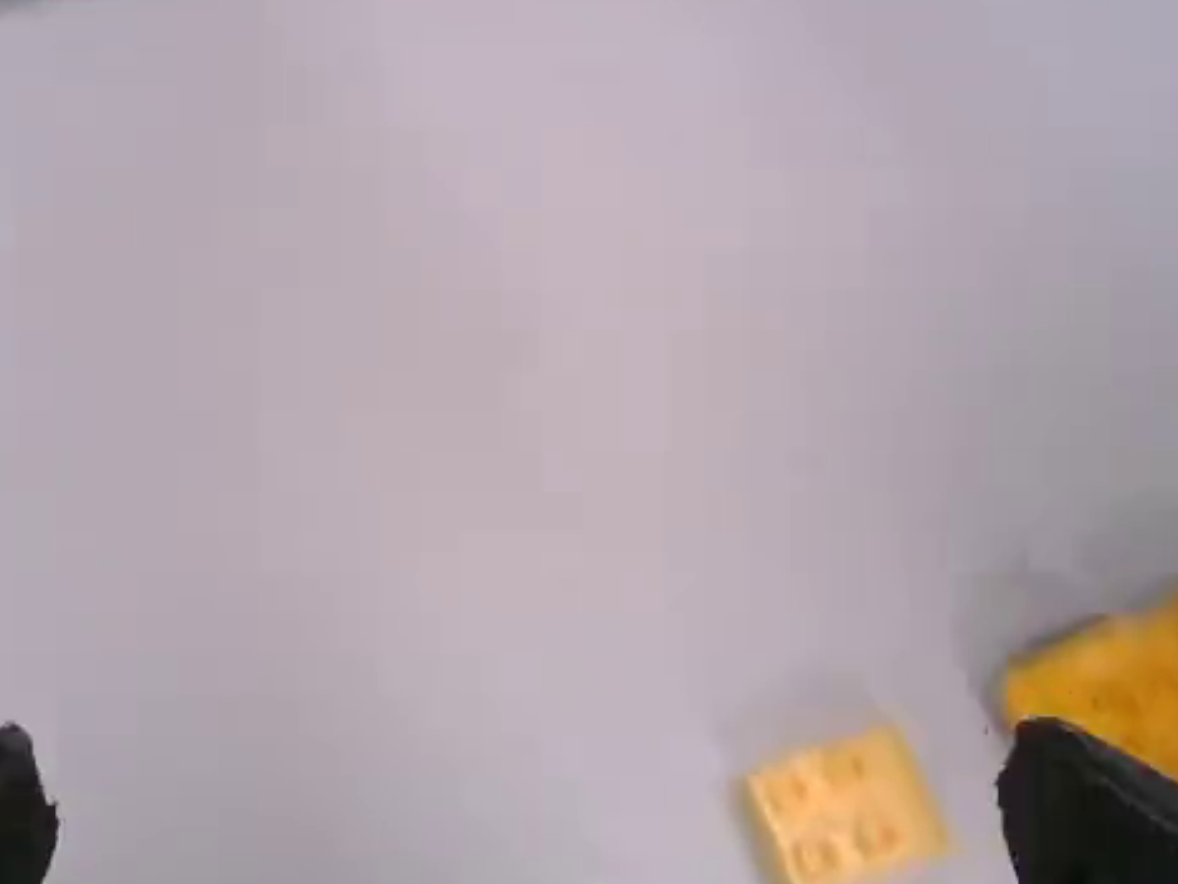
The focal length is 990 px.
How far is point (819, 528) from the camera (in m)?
0.305
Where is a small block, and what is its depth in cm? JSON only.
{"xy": [849, 814], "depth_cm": 24.2}
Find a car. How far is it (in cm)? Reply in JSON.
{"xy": [1148, 710], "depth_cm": 25.1}
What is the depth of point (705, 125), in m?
0.392
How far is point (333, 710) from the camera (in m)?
0.279
